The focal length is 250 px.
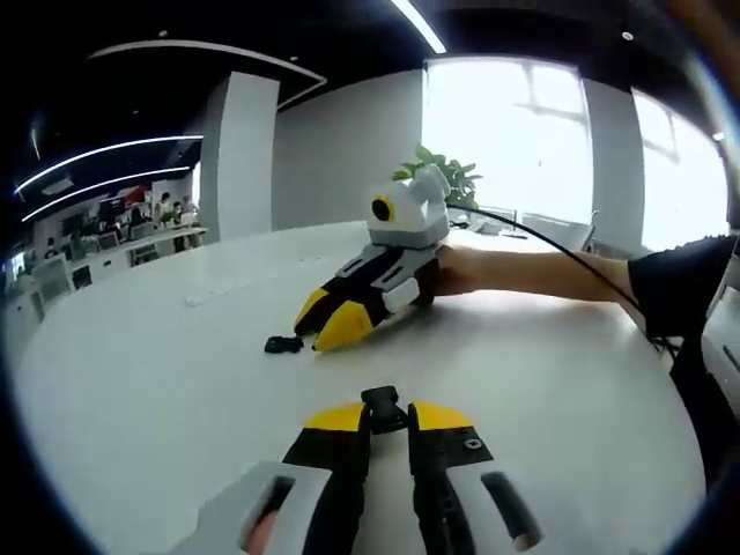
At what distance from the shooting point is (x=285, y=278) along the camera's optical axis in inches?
15.59

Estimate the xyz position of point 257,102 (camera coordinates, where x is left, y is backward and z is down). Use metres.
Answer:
(1.417, -1.894, -2.150)

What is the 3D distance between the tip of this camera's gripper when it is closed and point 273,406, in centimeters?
7.6

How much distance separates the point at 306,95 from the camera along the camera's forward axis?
8.269 ft

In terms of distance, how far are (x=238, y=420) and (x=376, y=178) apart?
2.69m

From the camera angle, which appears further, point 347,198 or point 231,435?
point 347,198

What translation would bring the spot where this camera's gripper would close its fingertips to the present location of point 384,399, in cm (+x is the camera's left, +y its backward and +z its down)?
(-0.4, -0.5, 1.0)

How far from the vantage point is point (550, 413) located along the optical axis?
0.13m

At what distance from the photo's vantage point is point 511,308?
30.1 centimetres

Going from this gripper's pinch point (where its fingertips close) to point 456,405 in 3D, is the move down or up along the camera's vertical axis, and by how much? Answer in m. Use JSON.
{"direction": "down", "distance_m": 0.026}

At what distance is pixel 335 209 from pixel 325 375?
2935 millimetres

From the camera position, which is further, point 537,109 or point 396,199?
point 537,109

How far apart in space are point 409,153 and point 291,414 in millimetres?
2575

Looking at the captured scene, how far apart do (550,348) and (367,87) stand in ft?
10.34

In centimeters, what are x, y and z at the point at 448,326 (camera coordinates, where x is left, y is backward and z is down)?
(-7.0, -25.4, 3.7)

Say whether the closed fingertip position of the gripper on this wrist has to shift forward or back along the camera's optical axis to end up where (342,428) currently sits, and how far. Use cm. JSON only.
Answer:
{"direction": "back", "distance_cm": 3.9}

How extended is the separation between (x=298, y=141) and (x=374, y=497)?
3.71 m

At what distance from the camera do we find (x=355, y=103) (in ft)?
7.49

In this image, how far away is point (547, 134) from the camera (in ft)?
4.95

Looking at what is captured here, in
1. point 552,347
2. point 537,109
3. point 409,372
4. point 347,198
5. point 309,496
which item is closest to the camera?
point 309,496

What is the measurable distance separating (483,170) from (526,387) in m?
2.32

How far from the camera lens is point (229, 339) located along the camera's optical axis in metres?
0.21

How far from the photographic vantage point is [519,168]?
5.823 ft

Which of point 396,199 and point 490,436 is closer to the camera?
point 490,436

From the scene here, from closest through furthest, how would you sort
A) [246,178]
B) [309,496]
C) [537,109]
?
[309,496], [537,109], [246,178]

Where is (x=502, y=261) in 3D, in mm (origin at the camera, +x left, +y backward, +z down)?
(-140, -260, -34)

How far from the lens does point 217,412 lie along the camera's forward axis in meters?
0.12
